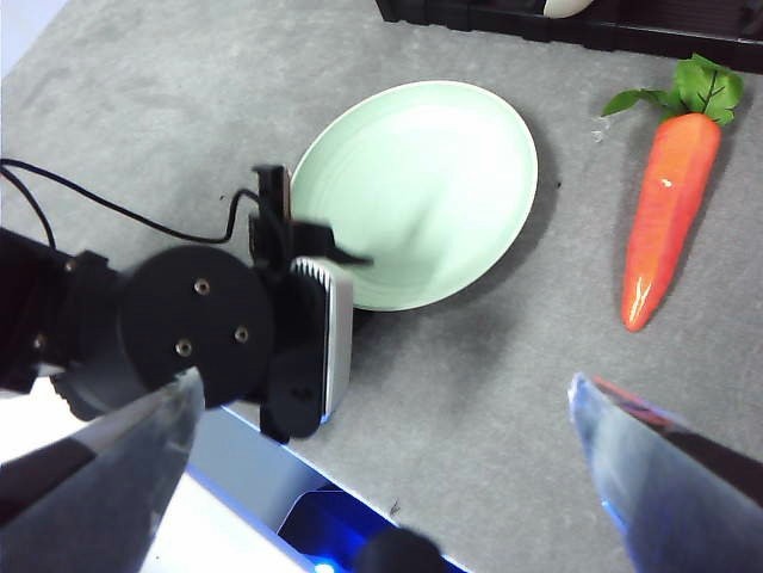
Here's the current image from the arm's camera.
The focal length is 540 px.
What is the two-direction offset between the gripper axis and the carrot near [706, 92]?
[1] right by 8.0in; up by 2.4in [2] left by 8.0in; up by 2.4in [3] right by 8.0in; down by 2.4in [4] left by 8.0in; down by 2.4in
[1]
what sideways move puts the gripper in line with the green plate near [422, 173]?
[1] right by 1.0in [2] left by 1.0in
[1]
What's the forward offset of the carrot near [706, 92] from the fingertips along the tool axis?
[1] 5.0in [2] 9.9in
[2]
